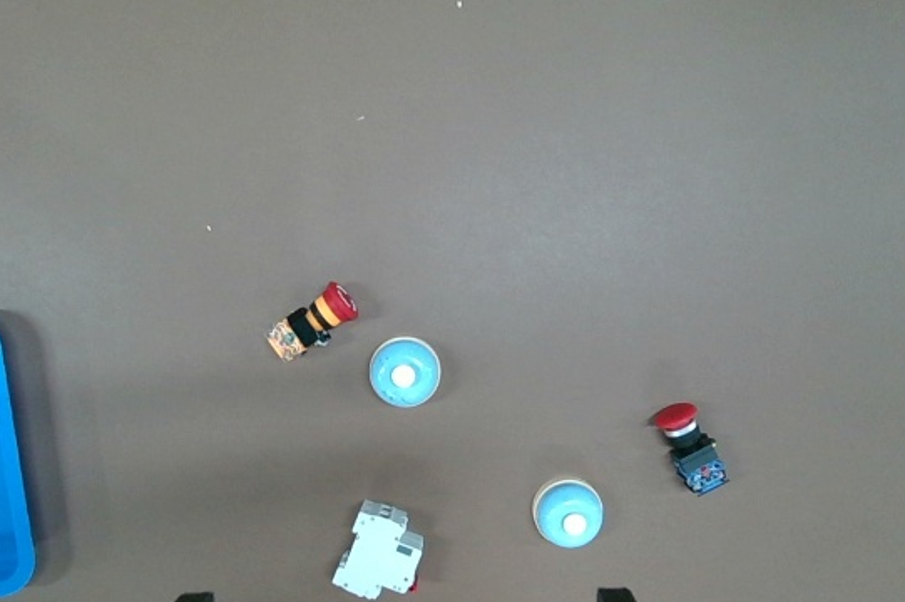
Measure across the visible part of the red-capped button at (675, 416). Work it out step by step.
Physical span ~ 3.7 cm
Edges: (657, 424), (697, 408)
Span in the image = sqrt((697 - 657)**2 + (424 - 408)**2) = 43 px
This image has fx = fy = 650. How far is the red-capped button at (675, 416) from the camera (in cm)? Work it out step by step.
Depth = focal length * physical span / span in the image = 650 * 3.7 / 43 = 55.9 cm
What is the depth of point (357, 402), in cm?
59.5
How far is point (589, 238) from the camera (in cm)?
57.2
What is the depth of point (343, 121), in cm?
56.1
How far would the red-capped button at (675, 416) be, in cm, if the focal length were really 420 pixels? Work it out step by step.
Depth = focal length * physical span / span in the image = 420 * 3.7 / 43 = 36.1 cm
